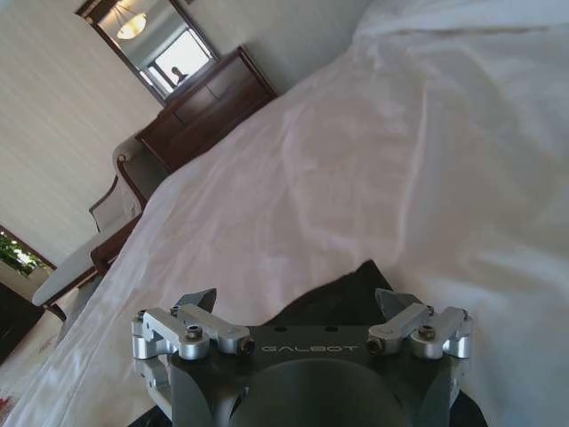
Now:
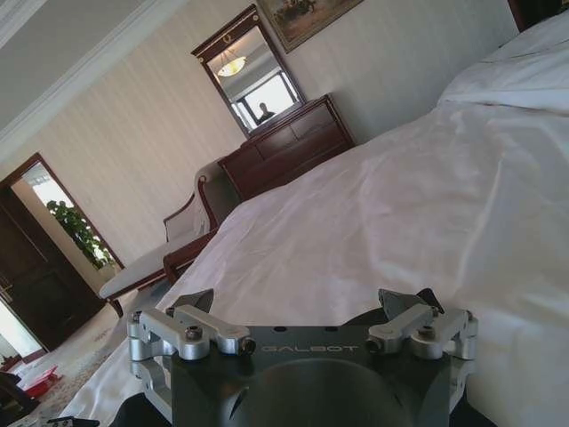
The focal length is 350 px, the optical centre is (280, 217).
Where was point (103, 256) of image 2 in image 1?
[30, 260]
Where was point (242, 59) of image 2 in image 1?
[141, 16]
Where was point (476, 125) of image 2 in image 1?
[395, 57]
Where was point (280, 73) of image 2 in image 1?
[188, 29]
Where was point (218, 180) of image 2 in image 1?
[139, 156]
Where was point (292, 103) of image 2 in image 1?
[205, 61]
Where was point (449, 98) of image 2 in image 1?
[363, 32]
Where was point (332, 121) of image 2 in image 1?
[250, 75]
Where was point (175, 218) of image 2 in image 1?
[102, 205]
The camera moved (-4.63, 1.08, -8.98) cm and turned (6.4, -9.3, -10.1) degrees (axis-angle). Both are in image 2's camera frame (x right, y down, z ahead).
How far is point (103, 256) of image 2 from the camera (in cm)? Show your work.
Match in image 1: (30, 260)
Lens distortion: small
Corrected for the turn = (30, 260) rotated by (-6.4, 9.3, 10.1) degrees = (98, 258)
Shift in x = 98 − 103 = -5 px, too small to triangulate
Estimated depth ≈ 494.1 cm
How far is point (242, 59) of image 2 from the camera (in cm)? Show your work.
Match in image 1: (141, 16)
Lens distortion: small
Corrected for the turn = (141, 16) rotated by (-6.4, 9.3, 10.1) degrees = (239, 58)
Shift in x = 239 − 242 = -3 px, too small to triangulate
Estimated depth ≈ 330.9 cm
